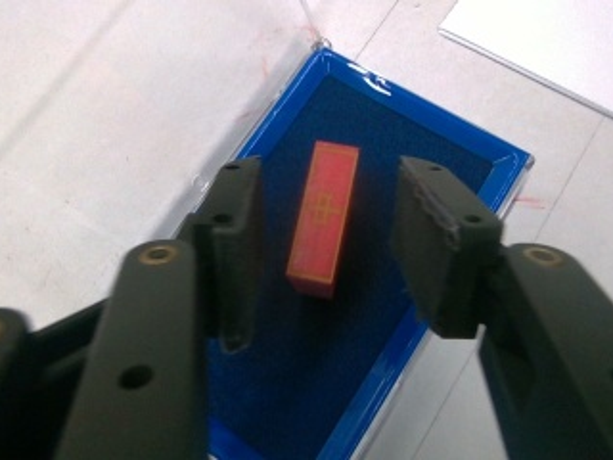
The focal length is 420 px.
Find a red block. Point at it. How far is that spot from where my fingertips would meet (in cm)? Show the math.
Where the fingertips would meet: at (319, 212), depth ≈ 10.8 cm
Red block: at (326, 219), depth ≈ 10.3 cm
Forward = object depth − fingertip depth = 10.3 − 10.8 = -0.5 cm
Right of the fingertips ≈ 0.2 cm
Down from the fingertips ≈ 0.2 cm
Total distance = √(forward² + right² + down²) = √((-0.5)² + 0.2² + 0.2²) = 0.6 cm
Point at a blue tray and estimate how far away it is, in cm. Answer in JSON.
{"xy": [458, 144], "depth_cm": 13.9}
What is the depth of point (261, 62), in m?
0.170
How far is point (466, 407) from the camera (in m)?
0.131
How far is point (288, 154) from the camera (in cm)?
14.3
